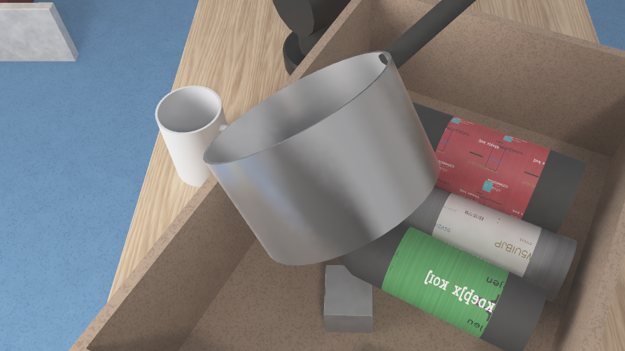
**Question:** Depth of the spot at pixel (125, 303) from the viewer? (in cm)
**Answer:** about 53.6 centimetres

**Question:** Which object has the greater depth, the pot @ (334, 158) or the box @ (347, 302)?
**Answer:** the box

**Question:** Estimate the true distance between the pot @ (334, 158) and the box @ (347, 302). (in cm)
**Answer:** about 24.0 centimetres

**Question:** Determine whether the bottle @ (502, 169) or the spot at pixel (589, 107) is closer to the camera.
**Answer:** the bottle @ (502, 169)

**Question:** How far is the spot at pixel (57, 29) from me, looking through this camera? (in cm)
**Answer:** about 218.7 centimetres

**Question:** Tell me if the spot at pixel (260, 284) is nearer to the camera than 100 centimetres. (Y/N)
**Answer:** Y

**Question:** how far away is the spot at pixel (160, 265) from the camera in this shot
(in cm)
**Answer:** about 56.7 centimetres

